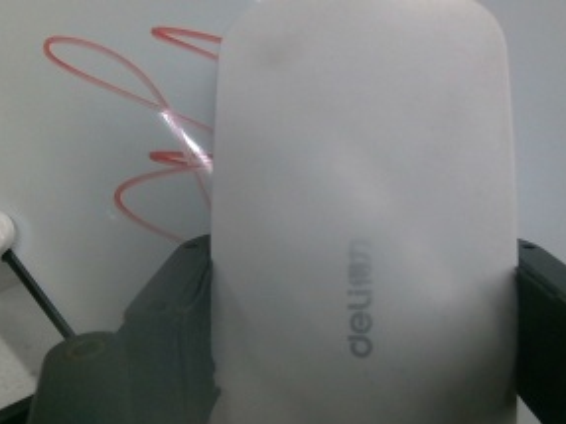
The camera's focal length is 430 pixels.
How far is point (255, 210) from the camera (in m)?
0.080
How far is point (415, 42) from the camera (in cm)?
8.4
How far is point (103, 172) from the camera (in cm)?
11.6
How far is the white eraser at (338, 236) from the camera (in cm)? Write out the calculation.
True size ~ 5.7 cm
Edge pixels: (212, 236), (515, 236)
Size in the image = 515 - 212 = 303 px
Depth = focal length * true size / size in the image = 430 * 5.7 / 303 = 8.1 cm
